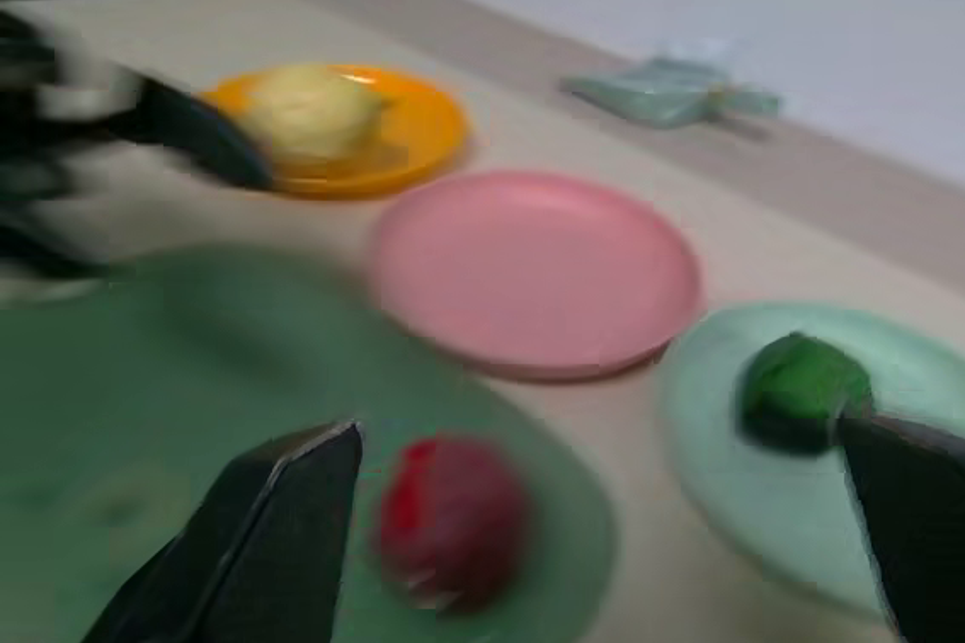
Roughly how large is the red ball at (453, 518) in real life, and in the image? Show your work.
True size ≈ 5.7 cm
Opposite edges: (442, 607), (464, 440)
Size in pixels = √((464 − 442)² + (607 − 440)²) = 168 px
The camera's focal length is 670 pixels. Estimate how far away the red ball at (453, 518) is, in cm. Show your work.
Depth = focal length × true size / size in pixels = 670 × 5.7 / 168 = 22.7 cm
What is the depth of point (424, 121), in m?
0.516
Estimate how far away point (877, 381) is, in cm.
35.5
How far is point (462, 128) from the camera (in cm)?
50.5
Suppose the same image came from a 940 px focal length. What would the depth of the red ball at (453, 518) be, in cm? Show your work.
Depth = focal length × true size / size in pixels = 940 × 5.7 / 168 = 31.9 cm
